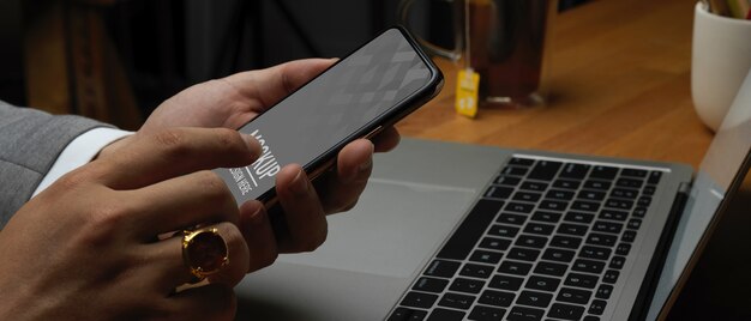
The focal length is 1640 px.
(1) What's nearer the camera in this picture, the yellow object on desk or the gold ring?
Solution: the gold ring
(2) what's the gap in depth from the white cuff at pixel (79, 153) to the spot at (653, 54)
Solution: around 32.0 cm
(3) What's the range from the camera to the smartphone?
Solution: around 89.3 cm
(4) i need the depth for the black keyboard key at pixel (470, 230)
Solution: around 94.8 cm
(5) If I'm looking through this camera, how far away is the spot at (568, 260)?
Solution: around 90.5 cm
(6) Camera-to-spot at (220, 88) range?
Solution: around 101.0 cm
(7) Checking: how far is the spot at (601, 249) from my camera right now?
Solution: around 91.8 cm
